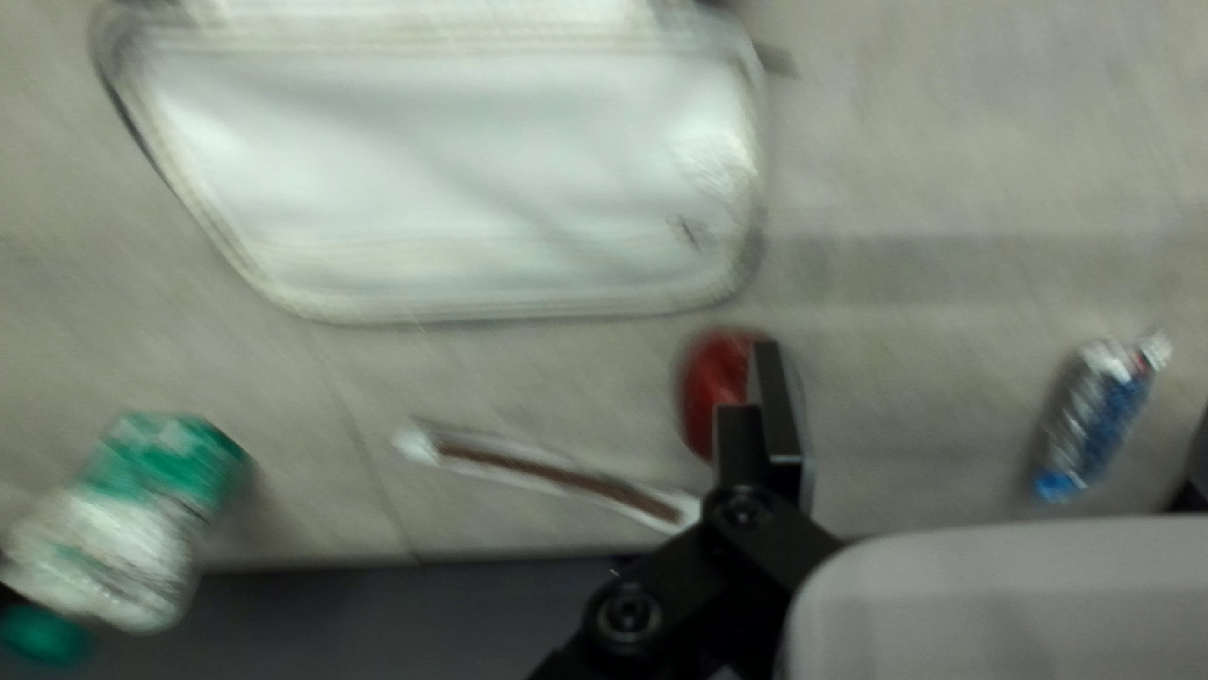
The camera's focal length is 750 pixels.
### How wide is the small blue packet at (1097, 414) where the fingers would close on it in centimetres? Leave out the unit.
4.7

